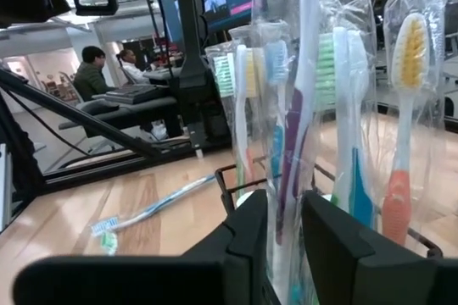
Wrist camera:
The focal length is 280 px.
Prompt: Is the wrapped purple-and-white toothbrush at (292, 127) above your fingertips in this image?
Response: Yes

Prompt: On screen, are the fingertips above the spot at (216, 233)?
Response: Yes

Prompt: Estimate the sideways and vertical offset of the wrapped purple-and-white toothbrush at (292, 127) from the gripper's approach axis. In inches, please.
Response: Right: 0.1 in, up: 1.1 in

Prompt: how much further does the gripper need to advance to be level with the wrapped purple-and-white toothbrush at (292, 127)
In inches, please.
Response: 0.2 in

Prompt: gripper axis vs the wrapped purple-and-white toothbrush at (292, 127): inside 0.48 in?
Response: No

